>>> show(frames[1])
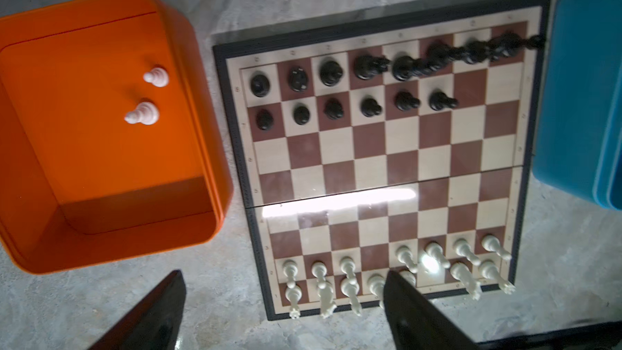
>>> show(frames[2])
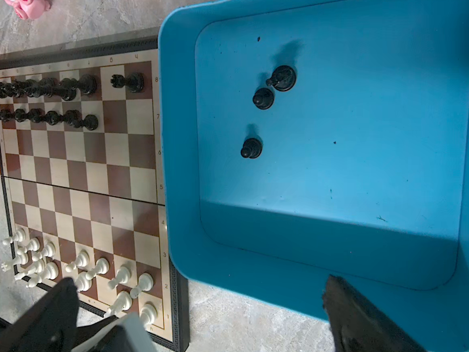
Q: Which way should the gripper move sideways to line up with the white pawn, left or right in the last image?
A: left
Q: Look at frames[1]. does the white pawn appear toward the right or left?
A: right
